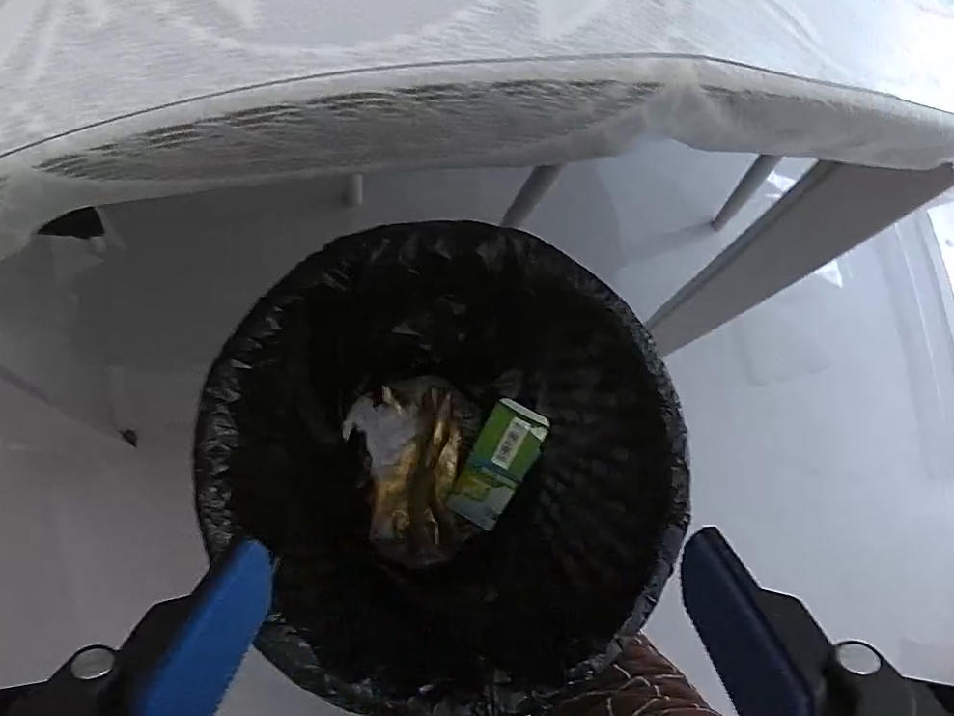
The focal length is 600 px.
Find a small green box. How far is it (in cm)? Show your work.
Position in the image: (513, 438)
Endpoints: (467, 519), (529, 408)
Size in pixels = √((529 − 467)² + (519 − 408)²) = 127 px
Actual size ≈ 11.3 cm
Depth = focal length × actual size ÷ size in pixels = 600 × 11.3 ÷ 127 = 53.4 cm
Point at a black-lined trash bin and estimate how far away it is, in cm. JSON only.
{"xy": [534, 603], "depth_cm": 39.7}
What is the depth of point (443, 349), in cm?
42.8
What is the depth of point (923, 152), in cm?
14.0
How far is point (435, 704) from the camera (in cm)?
29.8
